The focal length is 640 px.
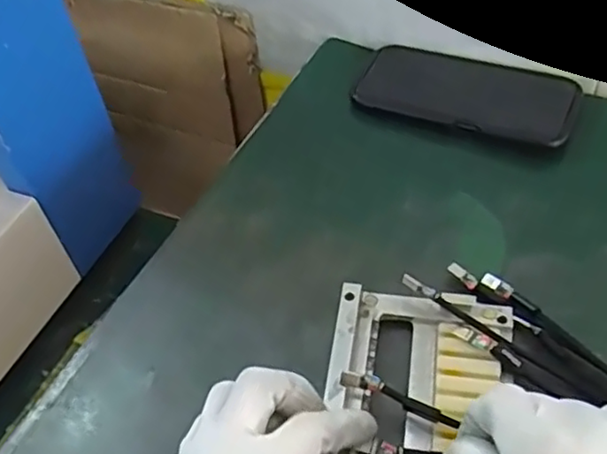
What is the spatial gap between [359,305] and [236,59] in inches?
14.10

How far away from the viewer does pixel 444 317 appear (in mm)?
376

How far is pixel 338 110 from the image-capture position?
0.52m

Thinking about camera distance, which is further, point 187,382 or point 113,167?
point 113,167

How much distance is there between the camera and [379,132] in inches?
19.78

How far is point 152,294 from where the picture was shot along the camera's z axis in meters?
0.41

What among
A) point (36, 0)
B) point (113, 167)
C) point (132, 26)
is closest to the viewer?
point (36, 0)

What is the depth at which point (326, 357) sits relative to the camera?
0.36 meters

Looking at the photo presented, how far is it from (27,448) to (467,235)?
11.51 inches

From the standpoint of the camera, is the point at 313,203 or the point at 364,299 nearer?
the point at 364,299

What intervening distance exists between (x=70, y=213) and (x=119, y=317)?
22.2cm

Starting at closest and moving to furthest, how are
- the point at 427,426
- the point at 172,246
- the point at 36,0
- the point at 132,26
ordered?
the point at 427,426, the point at 172,246, the point at 36,0, the point at 132,26

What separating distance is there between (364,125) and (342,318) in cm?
19.1

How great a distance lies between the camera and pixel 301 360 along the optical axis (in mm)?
365

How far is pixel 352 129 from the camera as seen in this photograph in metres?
0.50

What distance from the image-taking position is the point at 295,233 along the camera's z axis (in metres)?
0.43

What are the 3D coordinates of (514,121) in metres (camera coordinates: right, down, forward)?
(0.160, -0.080, 0.488)

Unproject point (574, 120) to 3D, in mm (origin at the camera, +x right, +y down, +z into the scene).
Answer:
(202, -79, 478)

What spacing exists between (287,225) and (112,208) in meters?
0.28

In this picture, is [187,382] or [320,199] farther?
[320,199]

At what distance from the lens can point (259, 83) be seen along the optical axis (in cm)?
66.3

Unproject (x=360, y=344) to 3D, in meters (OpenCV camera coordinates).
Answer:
(0.032, 0.067, 0.362)

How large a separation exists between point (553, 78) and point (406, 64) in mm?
118
